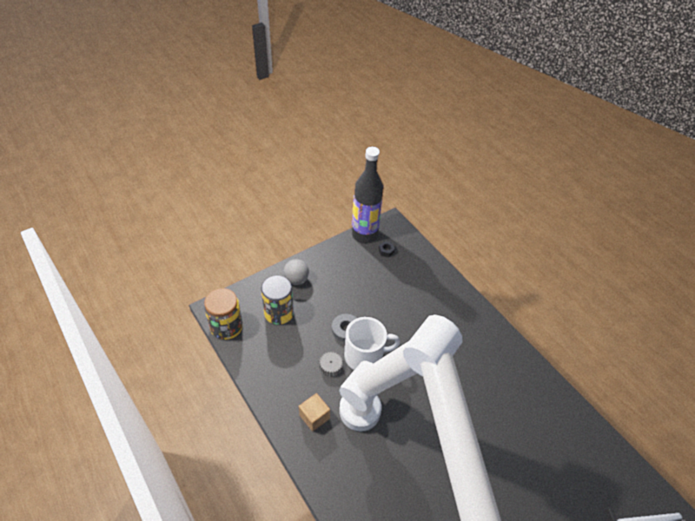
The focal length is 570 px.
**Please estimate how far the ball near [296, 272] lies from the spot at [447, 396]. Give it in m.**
0.68m

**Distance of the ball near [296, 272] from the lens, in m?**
1.45m

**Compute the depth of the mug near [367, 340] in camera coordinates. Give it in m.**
1.39m

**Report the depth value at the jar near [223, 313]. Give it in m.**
1.30m

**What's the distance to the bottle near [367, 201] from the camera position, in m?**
1.46m

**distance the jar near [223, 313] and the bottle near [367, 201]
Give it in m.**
0.47m

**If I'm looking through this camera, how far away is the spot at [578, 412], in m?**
1.30m

